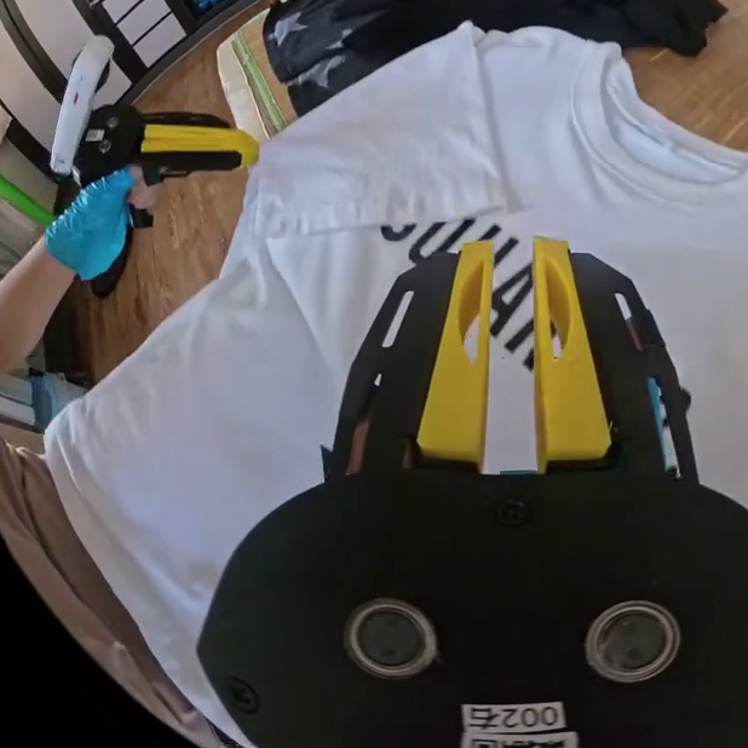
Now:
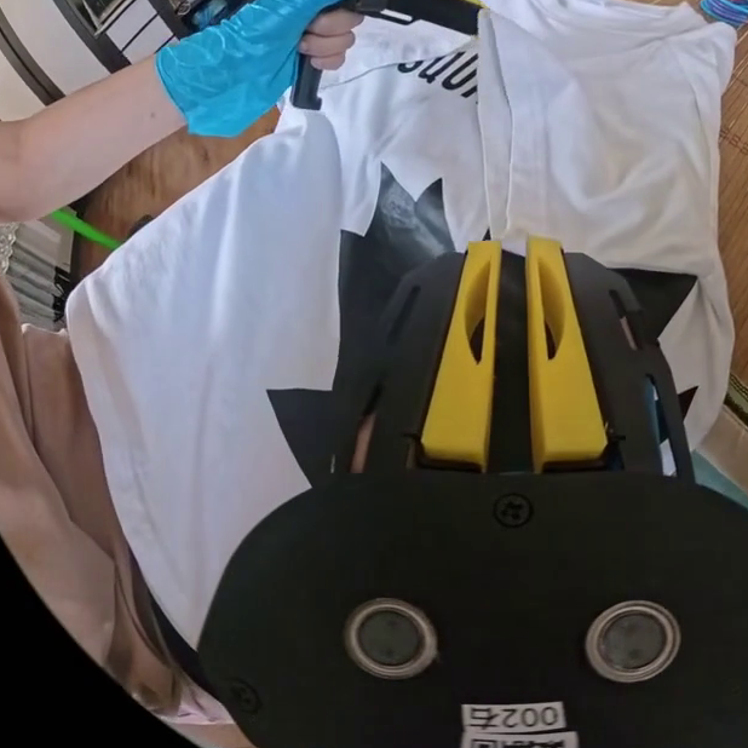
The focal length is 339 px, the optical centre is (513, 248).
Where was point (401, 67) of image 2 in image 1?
[385, 231]
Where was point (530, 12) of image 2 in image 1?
[572, 152]
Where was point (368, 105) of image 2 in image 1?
[342, 288]
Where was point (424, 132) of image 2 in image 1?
hidden
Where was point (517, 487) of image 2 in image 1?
on the gripper
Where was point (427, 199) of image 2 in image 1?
hidden
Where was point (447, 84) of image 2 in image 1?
hidden
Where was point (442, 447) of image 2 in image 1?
on the gripper
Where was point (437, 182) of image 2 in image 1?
hidden
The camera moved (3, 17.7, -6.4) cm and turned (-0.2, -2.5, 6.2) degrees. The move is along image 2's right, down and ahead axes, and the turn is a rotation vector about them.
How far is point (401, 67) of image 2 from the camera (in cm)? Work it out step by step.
Same point in image 1: (385, 231)
Lens distortion: too large to triangulate
Estimated depth ≈ 30.4 cm
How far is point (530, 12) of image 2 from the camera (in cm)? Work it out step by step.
Same point in image 1: (572, 152)
Lens distortion: too large to triangulate
Estimated depth ≈ 32.4 cm
